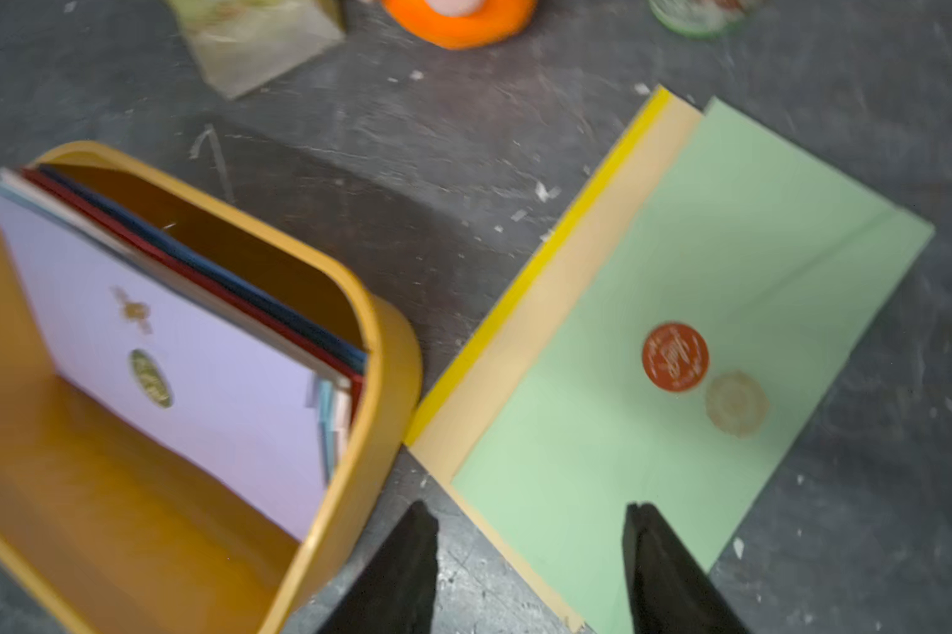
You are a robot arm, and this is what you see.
Input: Along the approach vector, what's the offset from the TCP to the storage box at (360,456) in cm? Number only.
Output: 5.2
Input: Sideways move to line up with the light green envelope at (706,267), please. Measure in cm. Number only. Use signs: + is left.
Output: -7.9
Input: Do you need to move left to be aligned with the storage box at (360,456)?
Output: yes
Input: After going 20 cm forward, am I still short of the light green envelope at (706,267)?
Output: no
